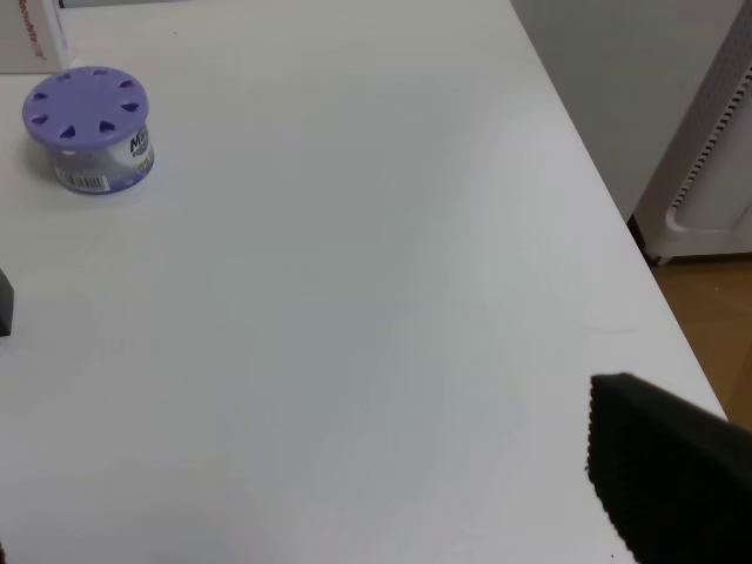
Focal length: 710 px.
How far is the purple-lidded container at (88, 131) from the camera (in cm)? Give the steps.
Physical span ≈ 8.2 cm
Edge pixels: (80, 68), (95, 194)
Apparent span = sqrt((95 - 80)^2 + (194 - 68)^2) = 127 px
Depth = focal length * physical span / apparent span = 710 * 8.2 / 127 = 45.8 cm
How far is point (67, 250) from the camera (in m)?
0.439
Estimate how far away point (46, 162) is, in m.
0.483
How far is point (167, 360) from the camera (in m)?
0.396
